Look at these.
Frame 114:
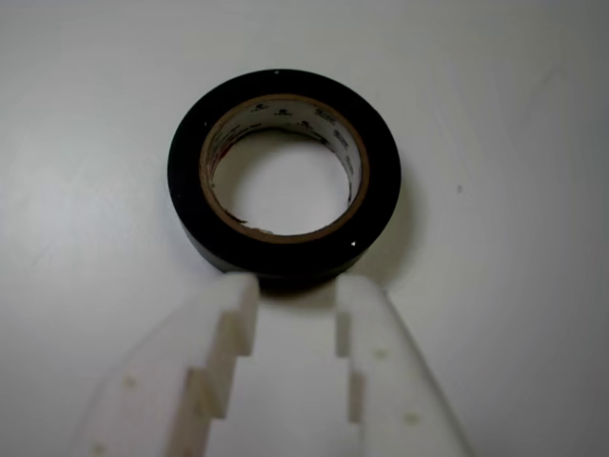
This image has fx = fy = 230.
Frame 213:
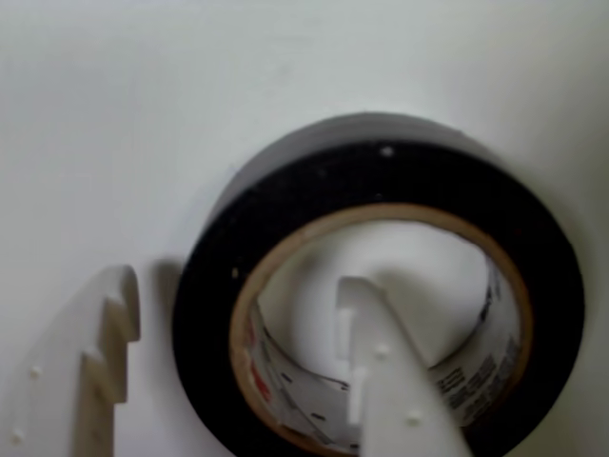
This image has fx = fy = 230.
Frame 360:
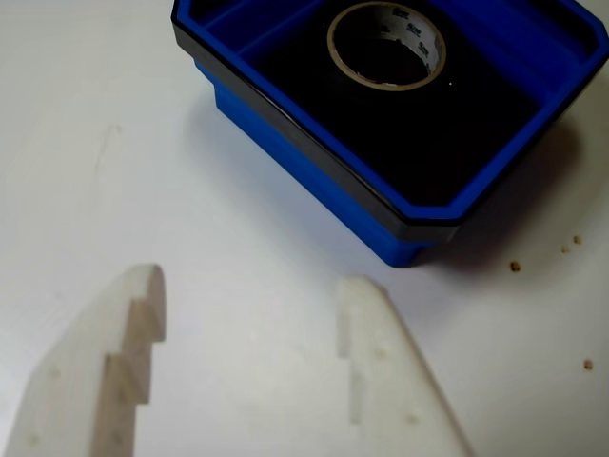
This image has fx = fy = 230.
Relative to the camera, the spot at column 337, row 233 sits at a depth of 0.23 meters.
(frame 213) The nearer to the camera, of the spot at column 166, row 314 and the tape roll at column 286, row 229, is the tape roll at column 286, row 229.
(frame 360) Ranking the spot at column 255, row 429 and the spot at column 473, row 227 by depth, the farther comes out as the spot at column 473, row 227.
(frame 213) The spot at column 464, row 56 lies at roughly 0.09 meters from the camera.
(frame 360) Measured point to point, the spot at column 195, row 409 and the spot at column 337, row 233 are 0.19 meters apart.
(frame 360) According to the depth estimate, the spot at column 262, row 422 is 0.19 meters from the camera.
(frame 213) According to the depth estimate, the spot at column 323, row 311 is 0.11 meters from the camera.
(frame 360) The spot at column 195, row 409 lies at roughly 0.19 meters from the camera.
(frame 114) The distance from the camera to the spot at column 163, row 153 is 0.23 meters.
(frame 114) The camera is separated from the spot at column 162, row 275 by 0.21 meters.
